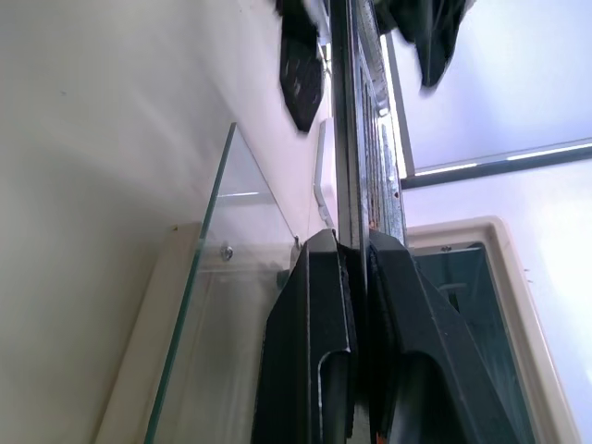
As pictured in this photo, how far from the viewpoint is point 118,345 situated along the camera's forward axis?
0.519 feet

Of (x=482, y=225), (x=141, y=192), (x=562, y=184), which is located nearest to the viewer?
(x=141, y=192)

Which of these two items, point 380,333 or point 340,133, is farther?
point 340,133

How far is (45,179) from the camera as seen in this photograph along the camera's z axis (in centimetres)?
14.3

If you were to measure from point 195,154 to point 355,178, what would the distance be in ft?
0.602

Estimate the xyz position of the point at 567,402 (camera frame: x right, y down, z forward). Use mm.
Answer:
(155, 102, 202)

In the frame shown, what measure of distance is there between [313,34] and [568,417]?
254 millimetres

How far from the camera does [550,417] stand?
20.1cm

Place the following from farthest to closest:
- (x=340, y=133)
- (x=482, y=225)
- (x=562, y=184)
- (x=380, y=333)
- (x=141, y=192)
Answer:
1. (x=562, y=184)
2. (x=482, y=225)
3. (x=141, y=192)
4. (x=340, y=133)
5. (x=380, y=333)

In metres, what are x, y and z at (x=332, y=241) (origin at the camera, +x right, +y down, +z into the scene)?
(0.009, 0.004, 0.076)

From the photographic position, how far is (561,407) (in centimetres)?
20.1

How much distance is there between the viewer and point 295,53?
19.5 centimetres

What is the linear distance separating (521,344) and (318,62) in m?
0.212

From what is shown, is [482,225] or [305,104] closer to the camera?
[305,104]

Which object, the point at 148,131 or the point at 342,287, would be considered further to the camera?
the point at 148,131

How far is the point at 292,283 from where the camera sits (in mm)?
68

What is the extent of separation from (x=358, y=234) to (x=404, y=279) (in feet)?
0.045

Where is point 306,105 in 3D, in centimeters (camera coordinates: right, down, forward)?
(0.8, -6.1, 19.3)

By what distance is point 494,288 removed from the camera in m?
0.260

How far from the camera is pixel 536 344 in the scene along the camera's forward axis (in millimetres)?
221

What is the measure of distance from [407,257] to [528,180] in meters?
1.057

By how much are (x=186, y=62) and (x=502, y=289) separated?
0.272 meters

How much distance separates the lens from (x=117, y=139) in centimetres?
18.2
